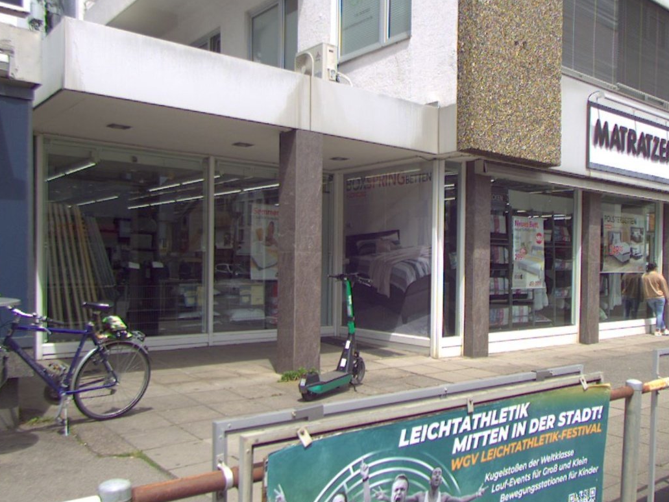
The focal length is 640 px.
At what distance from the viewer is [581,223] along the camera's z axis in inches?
464

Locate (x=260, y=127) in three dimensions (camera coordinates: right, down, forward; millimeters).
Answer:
(-884, -1434, 7897)

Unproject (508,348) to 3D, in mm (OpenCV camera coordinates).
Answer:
(2853, 1530, 10381)

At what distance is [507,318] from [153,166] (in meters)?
6.64

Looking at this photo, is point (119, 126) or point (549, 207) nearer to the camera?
point (119, 126)

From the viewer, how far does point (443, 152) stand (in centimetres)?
930

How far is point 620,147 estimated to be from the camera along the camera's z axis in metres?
11.5

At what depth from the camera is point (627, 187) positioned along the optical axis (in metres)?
11.8

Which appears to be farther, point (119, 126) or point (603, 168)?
point (603, 168)

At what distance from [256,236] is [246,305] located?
110cm

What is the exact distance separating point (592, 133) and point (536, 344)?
11.8 ft

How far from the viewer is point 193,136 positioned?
335 inches

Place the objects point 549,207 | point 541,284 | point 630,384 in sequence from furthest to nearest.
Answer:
1. point 549,207
2. point 541,284
3. point 630,384

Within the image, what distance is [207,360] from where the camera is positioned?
27.6ft

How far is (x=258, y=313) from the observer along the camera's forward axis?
10.7 metres

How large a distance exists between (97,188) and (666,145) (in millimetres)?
11584

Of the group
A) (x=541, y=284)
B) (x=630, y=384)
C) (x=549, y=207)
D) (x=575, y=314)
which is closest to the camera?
(x=630, y=384)

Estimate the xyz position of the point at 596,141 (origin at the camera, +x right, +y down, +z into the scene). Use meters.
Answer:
(4.53, -1.82, 11.04)

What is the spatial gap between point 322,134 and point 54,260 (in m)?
4.17

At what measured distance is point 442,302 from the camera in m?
11.4

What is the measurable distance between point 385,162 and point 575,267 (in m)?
4.28

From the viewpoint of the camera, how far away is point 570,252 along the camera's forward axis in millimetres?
12374

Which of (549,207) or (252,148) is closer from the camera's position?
(252,148)
